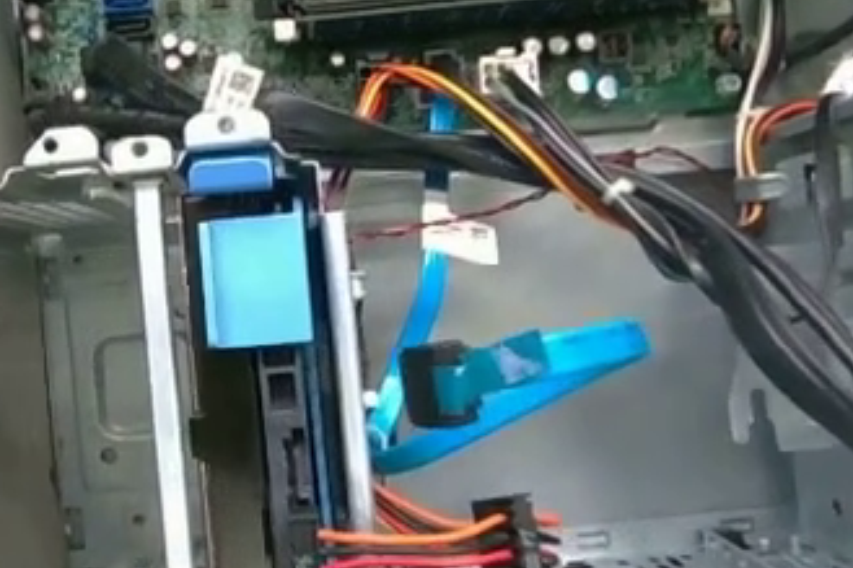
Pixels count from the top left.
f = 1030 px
<question>Which way, left or right, is the wrong direction to pan the camera to centre the blue block at (255, 263)?</question>
<answer>right</answer>
<question>Should a planner that only sees the left half of the picture be able to grasp the blue block at (255, 263)?</question>
<answer>yes</answer>
